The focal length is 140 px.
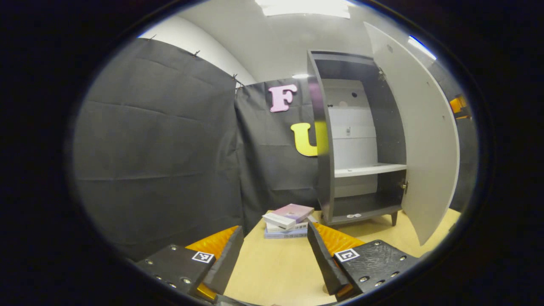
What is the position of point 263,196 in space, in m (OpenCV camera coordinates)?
(-0.061, 0.378, 1.031)

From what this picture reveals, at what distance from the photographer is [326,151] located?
18.28 inches

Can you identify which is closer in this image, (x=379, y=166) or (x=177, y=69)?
(x=379, y=166)

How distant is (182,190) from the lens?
61.5 centimetres

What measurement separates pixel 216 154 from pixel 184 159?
0.943 ft

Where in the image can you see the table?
(276, 272)

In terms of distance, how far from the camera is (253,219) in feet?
3.386

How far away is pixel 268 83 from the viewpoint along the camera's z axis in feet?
4.074

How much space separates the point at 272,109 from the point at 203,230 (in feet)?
3.984

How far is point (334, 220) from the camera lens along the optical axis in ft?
1.348

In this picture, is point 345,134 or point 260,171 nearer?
point 345,134

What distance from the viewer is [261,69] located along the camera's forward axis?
2.401 m

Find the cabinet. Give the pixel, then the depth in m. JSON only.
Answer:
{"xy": [361, 140], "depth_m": 0.632}

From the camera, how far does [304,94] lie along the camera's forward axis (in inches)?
43.80

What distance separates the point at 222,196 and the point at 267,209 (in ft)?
1.259

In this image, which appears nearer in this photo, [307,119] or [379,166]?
[379,166]

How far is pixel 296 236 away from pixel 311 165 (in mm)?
617

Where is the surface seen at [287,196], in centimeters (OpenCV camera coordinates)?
(12.7, 35.6, 98.9)

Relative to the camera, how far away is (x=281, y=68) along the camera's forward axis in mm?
2422
